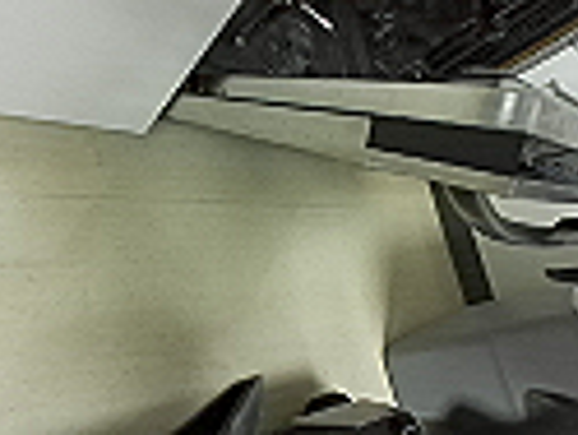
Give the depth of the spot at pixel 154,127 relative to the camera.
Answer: about 90.9 cm
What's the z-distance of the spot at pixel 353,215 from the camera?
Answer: about 125.5 cm
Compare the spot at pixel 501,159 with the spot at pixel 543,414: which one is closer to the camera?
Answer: the spot at pixel 543,414
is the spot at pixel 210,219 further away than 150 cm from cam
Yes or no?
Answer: no
